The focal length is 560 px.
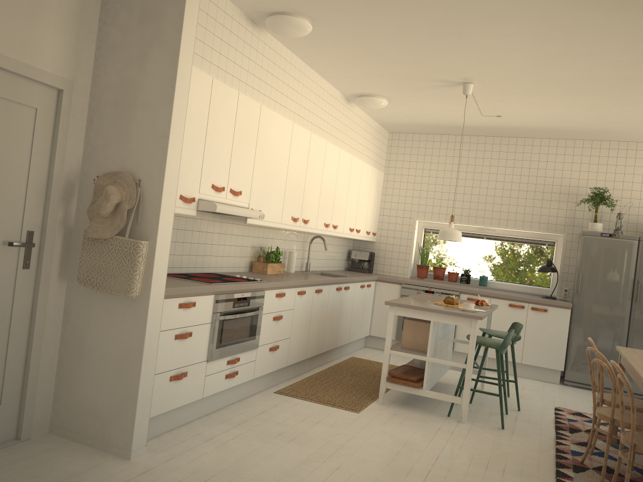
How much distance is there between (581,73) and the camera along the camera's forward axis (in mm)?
4500

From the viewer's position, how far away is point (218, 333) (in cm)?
378

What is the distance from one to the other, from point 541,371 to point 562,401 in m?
0.85

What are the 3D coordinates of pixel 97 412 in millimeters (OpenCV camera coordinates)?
(-1261, 984, 3129)

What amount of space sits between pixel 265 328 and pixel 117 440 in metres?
1.59

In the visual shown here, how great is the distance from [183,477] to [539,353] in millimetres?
4702

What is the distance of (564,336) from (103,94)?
537cm

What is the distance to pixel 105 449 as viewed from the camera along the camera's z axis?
10.1 ft

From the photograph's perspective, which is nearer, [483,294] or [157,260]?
[157,260]

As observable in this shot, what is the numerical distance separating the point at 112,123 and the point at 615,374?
3.27m

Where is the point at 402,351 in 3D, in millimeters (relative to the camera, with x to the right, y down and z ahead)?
(671, 951, 4633)

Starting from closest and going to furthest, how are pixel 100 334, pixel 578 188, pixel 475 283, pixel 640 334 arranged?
pixel 100 334 < pixel 640 334 < pixel 578 188 < pixel 475 283

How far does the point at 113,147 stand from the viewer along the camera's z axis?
3177 mm

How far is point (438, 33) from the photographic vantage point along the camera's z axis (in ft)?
13.3

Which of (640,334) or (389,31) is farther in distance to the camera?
(640,334)

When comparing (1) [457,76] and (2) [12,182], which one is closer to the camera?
(2) [12,182]

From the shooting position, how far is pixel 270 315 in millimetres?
4491

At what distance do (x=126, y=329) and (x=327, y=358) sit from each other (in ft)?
10.5

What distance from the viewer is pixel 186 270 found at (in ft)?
14.2

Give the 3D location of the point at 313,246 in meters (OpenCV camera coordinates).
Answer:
(-0.09, 0.12, 6.56)

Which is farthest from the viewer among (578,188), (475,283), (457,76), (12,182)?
(475,283)

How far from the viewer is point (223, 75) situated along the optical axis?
393 cm

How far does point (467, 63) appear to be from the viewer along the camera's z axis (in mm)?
4583
